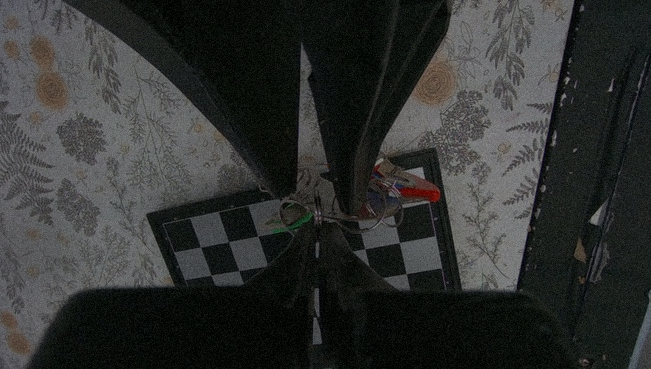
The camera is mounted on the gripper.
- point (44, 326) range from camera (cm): 46.8
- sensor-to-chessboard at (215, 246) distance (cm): 36.5
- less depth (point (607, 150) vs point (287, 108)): point (287, 108)
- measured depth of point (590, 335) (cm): 34.6
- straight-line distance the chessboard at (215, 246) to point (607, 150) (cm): 39.9
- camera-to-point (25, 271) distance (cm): 44.5
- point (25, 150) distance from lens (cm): 39.3
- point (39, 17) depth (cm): 34.6
